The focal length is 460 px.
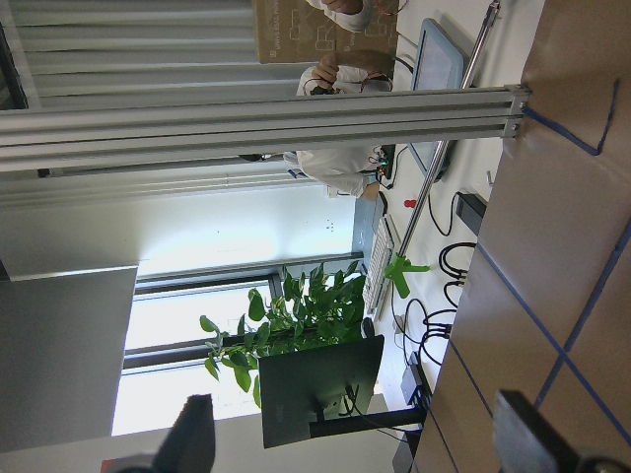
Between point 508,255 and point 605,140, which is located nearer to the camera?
point 605,140

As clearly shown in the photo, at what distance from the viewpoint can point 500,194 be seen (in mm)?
689

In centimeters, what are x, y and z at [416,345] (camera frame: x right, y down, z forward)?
(28.1, 30.9, 130.3)

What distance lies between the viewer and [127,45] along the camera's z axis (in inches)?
122.05

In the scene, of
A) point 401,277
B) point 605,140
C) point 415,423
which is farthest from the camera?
point 415,423

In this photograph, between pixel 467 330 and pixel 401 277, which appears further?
pixel 401 277

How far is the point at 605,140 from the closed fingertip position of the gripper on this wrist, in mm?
468

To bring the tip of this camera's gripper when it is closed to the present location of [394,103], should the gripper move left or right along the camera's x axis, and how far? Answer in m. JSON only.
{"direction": "right", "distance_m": 0.083}

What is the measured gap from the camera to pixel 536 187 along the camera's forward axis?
23.83 inches

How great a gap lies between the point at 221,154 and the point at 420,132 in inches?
9.99

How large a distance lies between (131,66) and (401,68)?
8.496 feet

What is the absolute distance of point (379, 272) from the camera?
1470mm

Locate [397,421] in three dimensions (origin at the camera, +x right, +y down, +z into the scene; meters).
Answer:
(0.216, 0.497, 1.233)

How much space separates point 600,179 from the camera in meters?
0.498

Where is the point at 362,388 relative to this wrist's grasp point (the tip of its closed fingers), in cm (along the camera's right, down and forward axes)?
(11.0, 35.8, 109.2)

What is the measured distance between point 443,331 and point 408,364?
381 mm

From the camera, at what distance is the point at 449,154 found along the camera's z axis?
3.256 ft

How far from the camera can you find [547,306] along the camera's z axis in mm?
608

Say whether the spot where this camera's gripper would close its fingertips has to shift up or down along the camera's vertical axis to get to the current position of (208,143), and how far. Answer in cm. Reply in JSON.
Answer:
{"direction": "up", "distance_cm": 16.7}

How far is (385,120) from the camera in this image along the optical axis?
57.0 cm

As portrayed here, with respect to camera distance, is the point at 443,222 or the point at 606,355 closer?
the point at 606,355

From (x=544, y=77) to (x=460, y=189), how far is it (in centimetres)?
40.7

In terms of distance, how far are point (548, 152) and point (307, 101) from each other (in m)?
0.308

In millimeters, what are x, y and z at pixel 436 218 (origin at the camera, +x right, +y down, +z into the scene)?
(280, -43, 1084)

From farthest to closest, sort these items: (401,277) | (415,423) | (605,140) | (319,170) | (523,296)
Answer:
1. (319,170)
2. (415,423)
3. (401,277)
4. (523,296)
5. (605,140)

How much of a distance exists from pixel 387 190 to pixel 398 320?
403 millimetres

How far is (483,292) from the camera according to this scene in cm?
76.7
